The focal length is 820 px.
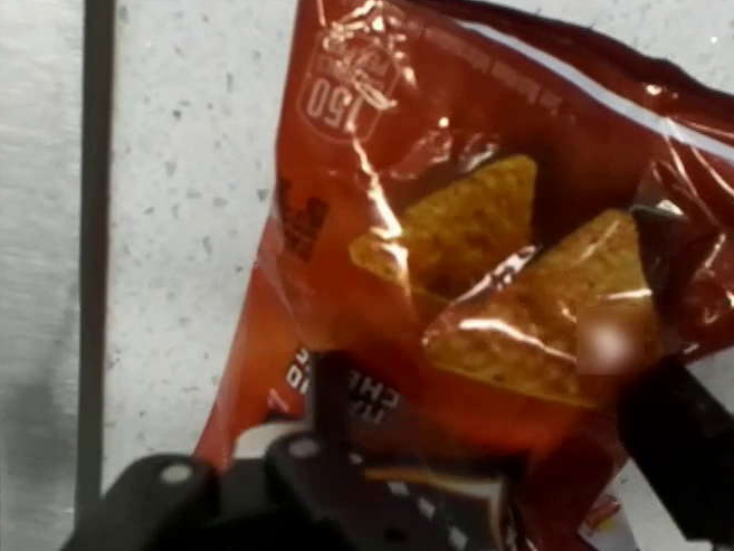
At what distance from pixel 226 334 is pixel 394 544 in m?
0.127

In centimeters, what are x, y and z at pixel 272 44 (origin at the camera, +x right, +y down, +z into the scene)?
(-2.2, -5.2, 18.6)

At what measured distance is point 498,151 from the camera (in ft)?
0.476

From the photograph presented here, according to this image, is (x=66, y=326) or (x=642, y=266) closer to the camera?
(x=642, y=266)

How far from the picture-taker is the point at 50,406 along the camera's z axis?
215 millimetres

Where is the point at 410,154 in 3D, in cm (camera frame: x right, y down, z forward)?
(0.8, -2.1, 14.7)

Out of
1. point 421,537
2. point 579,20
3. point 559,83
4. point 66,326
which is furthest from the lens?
point 66,326

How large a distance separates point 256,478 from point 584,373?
6.2 centimetres

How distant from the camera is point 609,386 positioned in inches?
5.80

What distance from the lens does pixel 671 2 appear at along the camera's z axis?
0.602ft

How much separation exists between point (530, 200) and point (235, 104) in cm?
8.0

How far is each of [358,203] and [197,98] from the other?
6.4 centimetres

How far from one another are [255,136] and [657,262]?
97 mm

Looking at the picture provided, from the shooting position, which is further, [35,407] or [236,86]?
[35,407]

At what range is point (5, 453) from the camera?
221mm

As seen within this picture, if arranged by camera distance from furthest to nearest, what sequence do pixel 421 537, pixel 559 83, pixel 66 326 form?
pixel 66 326 → pixel 559 83 → pixel 421 537

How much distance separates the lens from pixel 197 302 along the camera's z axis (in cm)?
20.9

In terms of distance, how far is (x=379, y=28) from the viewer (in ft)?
0.474

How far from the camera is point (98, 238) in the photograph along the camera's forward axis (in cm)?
20.1

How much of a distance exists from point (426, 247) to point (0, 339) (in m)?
0.125

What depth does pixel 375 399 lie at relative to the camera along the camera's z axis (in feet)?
0.508

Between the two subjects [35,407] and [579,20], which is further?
[35,407]

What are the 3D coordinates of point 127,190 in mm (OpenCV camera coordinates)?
(-59, -21, 198)
